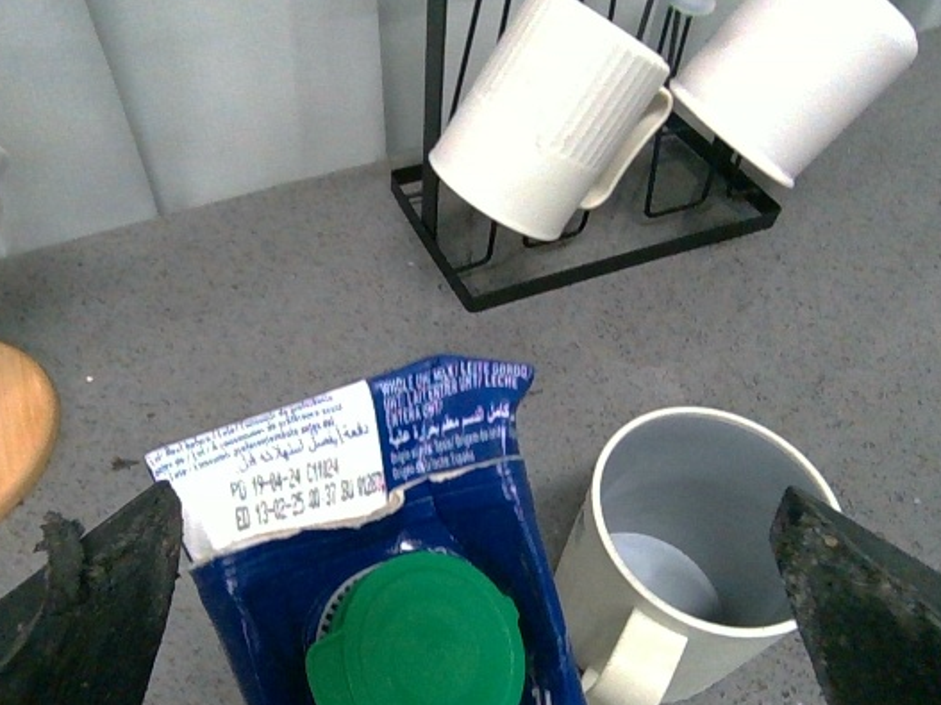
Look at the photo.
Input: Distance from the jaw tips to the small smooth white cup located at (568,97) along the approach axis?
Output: 26.1 cm.
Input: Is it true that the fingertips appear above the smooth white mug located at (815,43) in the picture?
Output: No.
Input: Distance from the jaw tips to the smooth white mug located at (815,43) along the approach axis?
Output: 30.5 cm.
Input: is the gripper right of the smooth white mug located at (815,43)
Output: No.
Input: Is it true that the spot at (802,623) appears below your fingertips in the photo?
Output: Yes.
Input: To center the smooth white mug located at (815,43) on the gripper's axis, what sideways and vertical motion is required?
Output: Right 19.4 cm, then up 3.6 cm.
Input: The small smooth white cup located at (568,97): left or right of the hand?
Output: Right.
